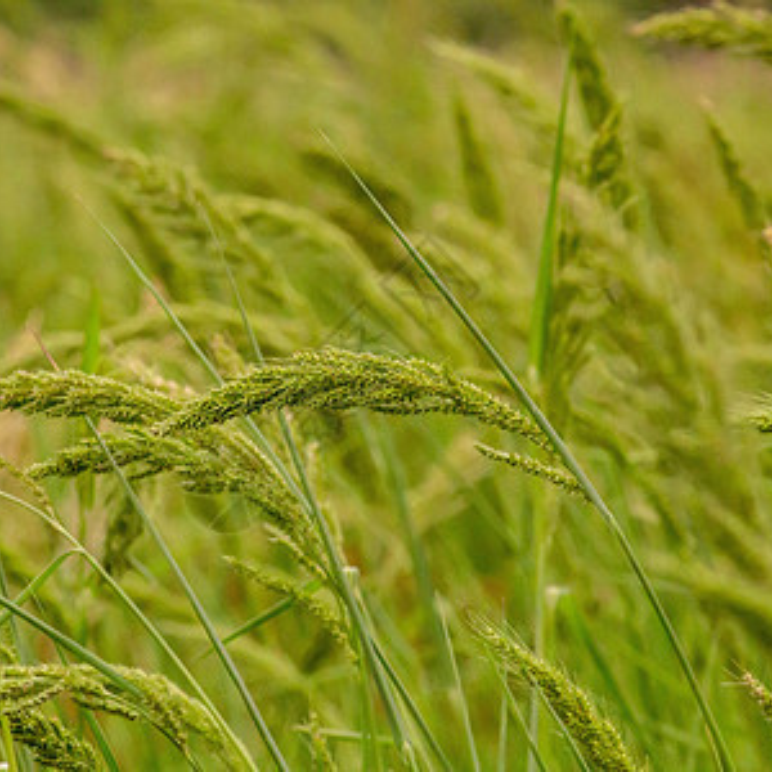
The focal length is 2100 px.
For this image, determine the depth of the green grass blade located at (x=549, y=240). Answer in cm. 109.7 cm
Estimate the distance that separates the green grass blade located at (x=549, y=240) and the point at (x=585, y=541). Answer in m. 0.358 m
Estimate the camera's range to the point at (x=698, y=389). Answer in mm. 1170 mm
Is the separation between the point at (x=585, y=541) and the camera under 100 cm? no
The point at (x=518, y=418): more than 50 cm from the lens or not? yes
